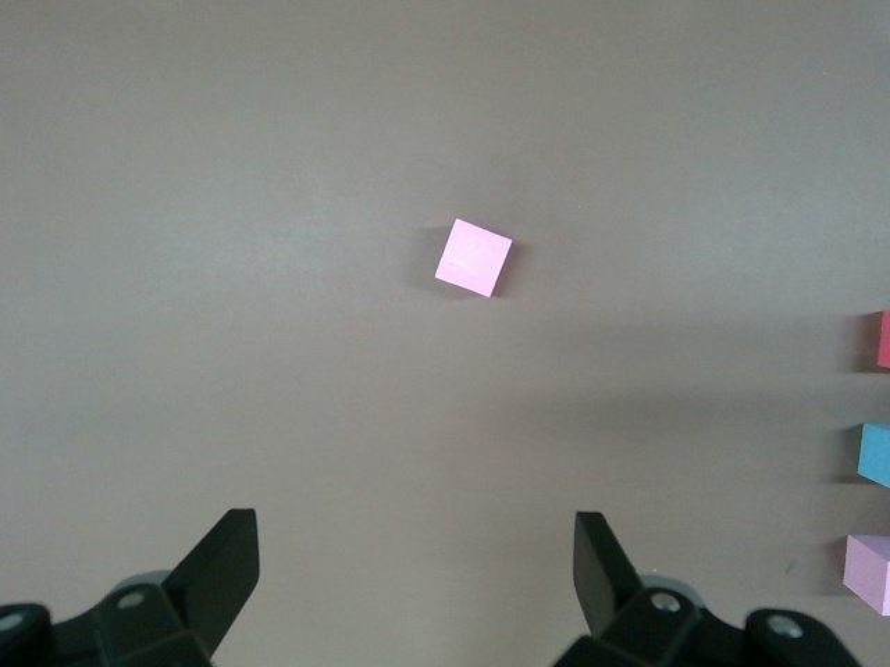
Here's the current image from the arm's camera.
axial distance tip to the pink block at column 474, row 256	0.391 m
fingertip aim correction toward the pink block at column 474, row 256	right by 0.035 m, up by 0.112 m
